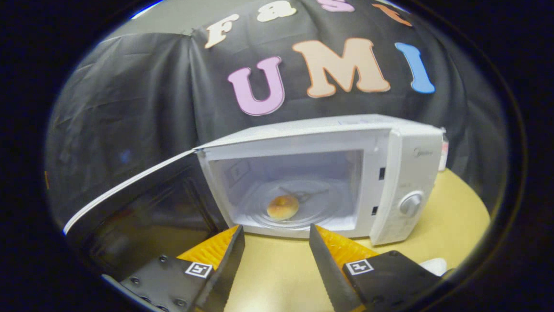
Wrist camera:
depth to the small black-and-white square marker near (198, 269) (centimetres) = 5.5
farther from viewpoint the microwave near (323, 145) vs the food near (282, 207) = food
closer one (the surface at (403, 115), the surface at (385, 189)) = surface at (385, 189)
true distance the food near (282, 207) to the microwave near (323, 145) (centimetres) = 19.6
